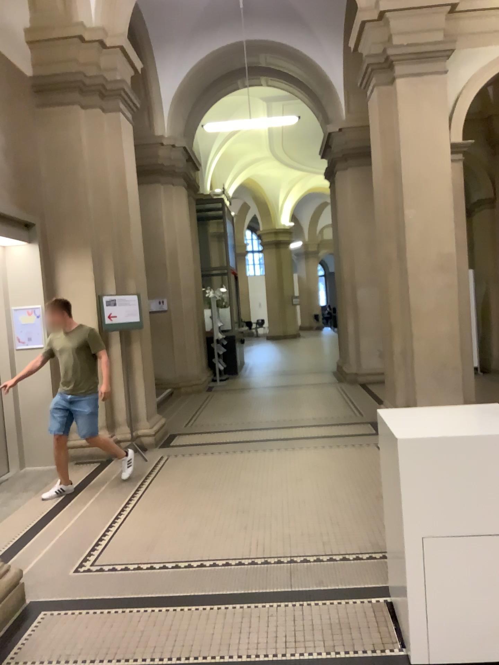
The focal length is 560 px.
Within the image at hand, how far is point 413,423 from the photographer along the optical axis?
2449 mm

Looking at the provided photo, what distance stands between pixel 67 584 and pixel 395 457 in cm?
216

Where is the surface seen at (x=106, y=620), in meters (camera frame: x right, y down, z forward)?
(-0.74, 1.50, 2.88)

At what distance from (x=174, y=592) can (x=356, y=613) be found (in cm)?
101

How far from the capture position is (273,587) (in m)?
3.09

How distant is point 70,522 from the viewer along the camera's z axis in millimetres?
4242

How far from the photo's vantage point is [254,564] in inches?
133

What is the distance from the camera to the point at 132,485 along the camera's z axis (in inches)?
196

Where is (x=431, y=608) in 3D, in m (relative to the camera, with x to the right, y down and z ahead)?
(0.75, 1.16, 2.32)

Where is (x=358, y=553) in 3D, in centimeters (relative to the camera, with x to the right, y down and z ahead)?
(66, 136, 339)

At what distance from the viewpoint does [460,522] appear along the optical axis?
2.30 m

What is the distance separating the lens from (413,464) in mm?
2281

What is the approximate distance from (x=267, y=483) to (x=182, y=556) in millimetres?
1386

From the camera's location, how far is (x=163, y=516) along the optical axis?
13.9 feet

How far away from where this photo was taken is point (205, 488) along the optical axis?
15.7ft
